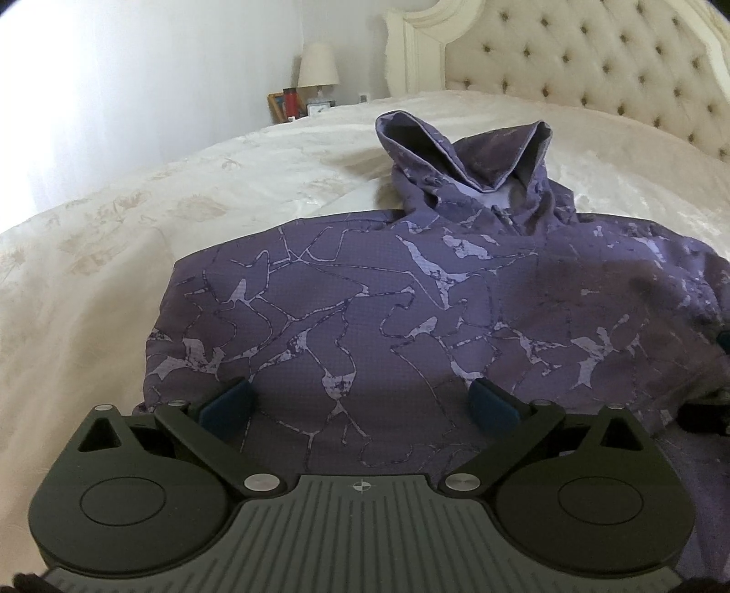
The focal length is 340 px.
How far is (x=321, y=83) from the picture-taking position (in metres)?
1.26

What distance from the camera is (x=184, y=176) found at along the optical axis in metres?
0.45

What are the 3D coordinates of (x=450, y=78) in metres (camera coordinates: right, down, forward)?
(0.348, -0.903, 1.103)

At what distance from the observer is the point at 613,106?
80.0 cm

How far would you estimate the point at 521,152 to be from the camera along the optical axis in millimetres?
292

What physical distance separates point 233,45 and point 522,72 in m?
1.12

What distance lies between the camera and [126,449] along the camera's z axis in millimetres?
63

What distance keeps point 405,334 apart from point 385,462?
7.1 cm

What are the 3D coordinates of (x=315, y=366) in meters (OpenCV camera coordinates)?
(-0.021, 0.027, 0.159)

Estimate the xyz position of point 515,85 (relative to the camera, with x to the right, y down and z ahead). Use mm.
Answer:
(569, -821, 982)

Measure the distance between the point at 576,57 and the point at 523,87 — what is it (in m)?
0.26

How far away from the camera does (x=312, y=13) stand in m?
1.17

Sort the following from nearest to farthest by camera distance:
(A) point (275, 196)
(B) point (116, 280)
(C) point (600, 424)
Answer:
(C) point (600, 424) < (B) point (116, 280) < (A) point (275, 196)

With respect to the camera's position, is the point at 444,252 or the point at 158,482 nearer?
the point at 158,482

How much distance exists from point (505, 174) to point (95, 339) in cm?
37.7

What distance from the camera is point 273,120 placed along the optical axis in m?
1.34

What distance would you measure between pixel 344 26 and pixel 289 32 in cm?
25.5

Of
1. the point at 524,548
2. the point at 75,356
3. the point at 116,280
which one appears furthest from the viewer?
the point at 116,280

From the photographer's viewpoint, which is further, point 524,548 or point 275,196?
point 275,196

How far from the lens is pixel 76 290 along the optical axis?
218mm

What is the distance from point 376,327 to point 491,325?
65 mm

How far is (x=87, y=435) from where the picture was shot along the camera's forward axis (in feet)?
0.22

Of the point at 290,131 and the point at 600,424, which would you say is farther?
the point at 290,131
